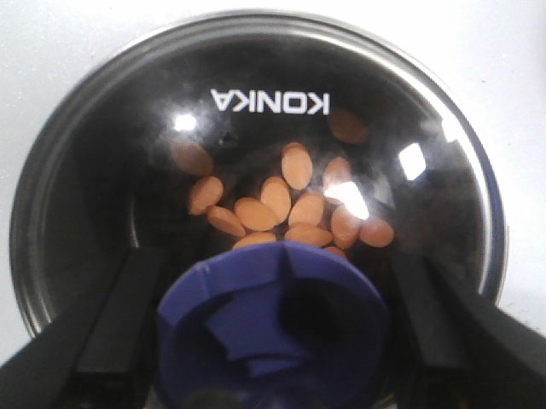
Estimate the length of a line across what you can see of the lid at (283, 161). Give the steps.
Real size ≈ 17.6 cm
Opposite edges: (20, 181), (481, 147)
Size in pixels = √((481 − 20)² + (181 − 147)²) = 462 px
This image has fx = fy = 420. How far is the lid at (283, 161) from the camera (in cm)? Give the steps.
Depth = focal length × real size / size in pixels = 420 × 17.6 / 462 = 16.0 cm
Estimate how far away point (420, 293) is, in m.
0.10
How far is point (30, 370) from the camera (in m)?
0.07
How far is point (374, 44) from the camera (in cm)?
17.3
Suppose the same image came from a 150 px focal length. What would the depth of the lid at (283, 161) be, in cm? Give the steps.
Depth = focal length × real size / size in pixels = 150 × 17.6 / 462 = 5.7 cm
